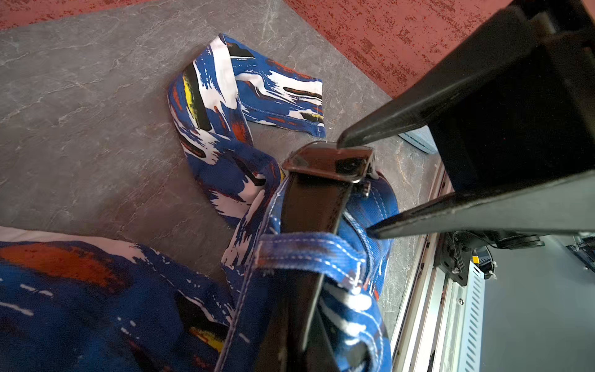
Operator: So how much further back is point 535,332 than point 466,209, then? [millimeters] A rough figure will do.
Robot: 338 mm
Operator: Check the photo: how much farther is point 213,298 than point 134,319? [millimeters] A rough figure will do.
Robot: 43 mm
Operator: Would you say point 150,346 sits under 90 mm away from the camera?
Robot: No
